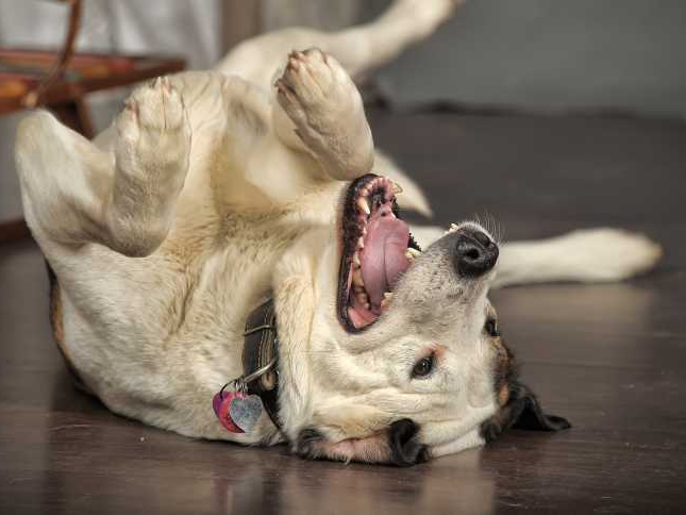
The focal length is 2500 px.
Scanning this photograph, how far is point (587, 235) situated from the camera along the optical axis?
25.6ft

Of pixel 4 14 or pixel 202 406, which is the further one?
pixel 4 14

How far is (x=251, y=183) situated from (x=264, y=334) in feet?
2.77

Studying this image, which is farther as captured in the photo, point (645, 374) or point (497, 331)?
point (645, 374)

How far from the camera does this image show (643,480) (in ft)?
16.1

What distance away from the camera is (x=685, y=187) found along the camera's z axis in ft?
34.6

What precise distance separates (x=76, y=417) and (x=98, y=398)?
182 mm

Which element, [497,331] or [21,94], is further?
[21,94]

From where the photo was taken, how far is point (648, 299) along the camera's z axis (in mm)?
7577

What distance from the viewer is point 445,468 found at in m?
4.96

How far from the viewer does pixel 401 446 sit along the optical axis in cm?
480

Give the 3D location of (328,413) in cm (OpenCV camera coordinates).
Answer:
(-3, 29, 465)

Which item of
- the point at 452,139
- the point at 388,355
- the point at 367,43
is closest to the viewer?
the point at 388,355

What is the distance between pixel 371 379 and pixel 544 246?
3.25m

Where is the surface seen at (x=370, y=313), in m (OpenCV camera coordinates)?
(0.05, 0.11, 4.79)

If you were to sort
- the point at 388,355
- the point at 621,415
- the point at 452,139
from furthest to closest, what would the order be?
the point at 452,139 > the point at 621,415 > the point at 388,355

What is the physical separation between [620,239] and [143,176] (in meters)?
3.49

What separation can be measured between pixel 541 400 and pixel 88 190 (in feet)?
4.79

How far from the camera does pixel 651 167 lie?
37.2ft

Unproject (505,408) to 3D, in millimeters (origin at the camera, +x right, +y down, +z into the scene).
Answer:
(335, 310, 5143)

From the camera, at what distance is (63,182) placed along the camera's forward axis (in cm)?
496

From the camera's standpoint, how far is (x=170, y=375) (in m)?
5.00

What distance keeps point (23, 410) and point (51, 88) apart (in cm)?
364
